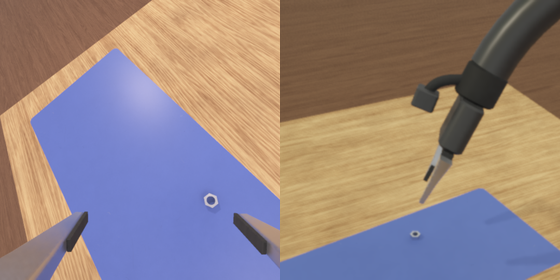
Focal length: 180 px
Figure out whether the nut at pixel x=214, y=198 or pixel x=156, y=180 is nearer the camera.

nut at pixel x=214, y=198

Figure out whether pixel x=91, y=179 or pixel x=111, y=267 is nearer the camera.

pixel x=111, y=267

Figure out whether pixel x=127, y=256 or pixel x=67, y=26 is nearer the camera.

pixel x=127, y=256

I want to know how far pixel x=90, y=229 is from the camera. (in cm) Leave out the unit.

22.5

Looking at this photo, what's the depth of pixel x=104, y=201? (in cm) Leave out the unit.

23.1

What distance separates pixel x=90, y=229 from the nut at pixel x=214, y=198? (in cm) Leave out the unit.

15.3

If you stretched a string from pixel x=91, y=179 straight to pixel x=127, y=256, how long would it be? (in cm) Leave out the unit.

10.2

